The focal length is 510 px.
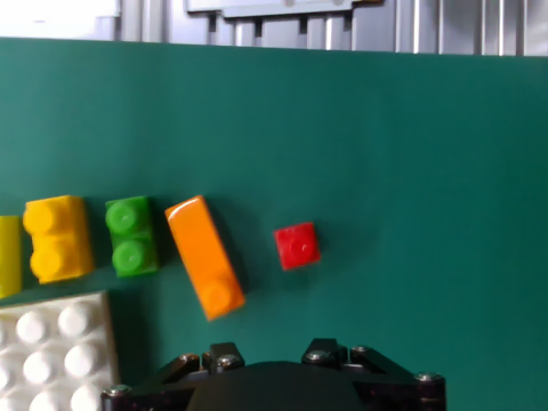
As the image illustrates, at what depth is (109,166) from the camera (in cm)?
42.4

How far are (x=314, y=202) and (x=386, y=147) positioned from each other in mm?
76

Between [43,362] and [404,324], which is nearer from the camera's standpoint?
[43,362]

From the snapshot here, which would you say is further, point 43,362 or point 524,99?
point 524,99

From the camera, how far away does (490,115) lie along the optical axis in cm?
43.3

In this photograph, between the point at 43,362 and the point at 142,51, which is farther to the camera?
the point at 142,51

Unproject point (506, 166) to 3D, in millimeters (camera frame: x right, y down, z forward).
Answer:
(196, -33, 435)

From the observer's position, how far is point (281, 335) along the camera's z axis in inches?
16.99

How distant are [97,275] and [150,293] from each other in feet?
0.15

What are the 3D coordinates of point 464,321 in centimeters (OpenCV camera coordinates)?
(16.1, 9.8, 43.6)

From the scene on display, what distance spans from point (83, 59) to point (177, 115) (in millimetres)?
86

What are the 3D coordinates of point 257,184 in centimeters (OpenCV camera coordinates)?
(-1.4, -1.8, 42.9)

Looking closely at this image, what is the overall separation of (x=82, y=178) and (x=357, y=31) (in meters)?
0.26

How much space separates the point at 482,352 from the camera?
0.44 m

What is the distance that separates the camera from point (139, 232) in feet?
1.32

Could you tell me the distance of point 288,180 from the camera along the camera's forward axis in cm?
42.9

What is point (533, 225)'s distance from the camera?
1.432 feet

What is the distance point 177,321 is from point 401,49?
293 mm

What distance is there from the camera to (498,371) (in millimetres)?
438

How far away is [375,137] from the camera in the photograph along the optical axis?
43.1 centimetres

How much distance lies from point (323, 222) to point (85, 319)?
20.1cm
